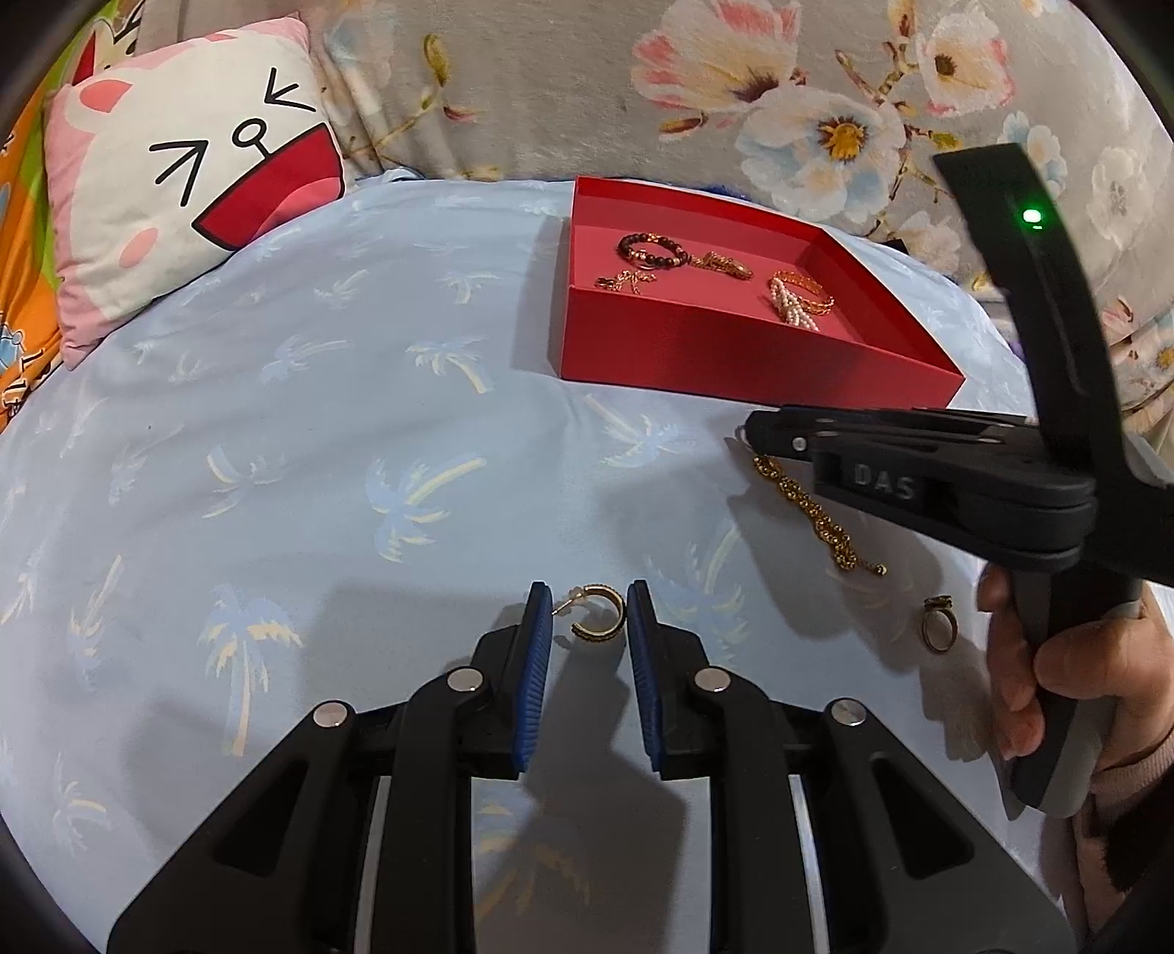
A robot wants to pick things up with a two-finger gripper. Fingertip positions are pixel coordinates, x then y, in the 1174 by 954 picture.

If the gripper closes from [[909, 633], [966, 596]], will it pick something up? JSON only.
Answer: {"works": false, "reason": "slips"}

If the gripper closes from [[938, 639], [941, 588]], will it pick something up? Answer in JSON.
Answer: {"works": true}

